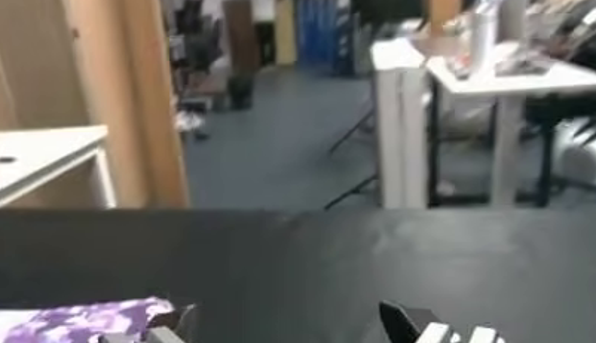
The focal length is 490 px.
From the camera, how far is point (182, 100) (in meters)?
5.143

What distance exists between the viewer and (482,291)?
47.9 centimetres

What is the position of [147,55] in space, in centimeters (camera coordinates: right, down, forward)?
(-71.4, -54.7, 230.9)

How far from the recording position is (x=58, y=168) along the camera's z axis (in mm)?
1168

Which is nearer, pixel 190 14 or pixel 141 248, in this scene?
pixel 141 248

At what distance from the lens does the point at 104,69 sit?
7.254 feet

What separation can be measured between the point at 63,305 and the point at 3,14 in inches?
80.52

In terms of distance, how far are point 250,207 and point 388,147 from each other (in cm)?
155.2

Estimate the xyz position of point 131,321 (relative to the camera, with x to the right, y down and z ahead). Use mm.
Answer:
(-146, 132, 414)

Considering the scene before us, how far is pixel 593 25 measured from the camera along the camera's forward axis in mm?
2338

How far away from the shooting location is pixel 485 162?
3.162 metres

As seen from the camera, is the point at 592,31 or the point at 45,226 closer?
the point at 45,226

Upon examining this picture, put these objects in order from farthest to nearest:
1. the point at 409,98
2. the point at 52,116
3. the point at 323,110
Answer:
the point at 323,110 → the point at 52,116 → the point at 409,98

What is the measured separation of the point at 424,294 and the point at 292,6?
690.1cm

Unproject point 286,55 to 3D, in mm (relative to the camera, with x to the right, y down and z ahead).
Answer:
(-185, -1659, 7160)

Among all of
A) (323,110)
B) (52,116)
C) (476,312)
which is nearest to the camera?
(476,312)

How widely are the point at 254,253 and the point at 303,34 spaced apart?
22.324ft

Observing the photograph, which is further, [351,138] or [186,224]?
[351,138]

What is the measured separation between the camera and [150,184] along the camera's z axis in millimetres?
2614

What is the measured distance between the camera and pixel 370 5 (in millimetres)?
2212

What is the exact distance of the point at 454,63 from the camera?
158.5cm

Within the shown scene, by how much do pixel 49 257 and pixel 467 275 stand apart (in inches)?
20.11

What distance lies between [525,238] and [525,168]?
8.307ft
